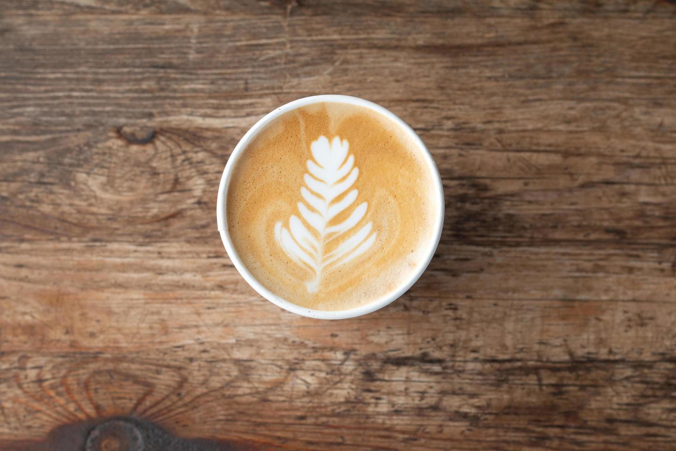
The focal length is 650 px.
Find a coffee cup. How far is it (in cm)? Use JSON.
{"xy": [330, 207], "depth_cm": 26.4}
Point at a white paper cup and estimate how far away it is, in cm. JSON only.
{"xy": [285, 302], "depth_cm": 25.7}
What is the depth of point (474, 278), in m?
0.30
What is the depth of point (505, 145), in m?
0.30
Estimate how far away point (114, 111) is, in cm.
30.4
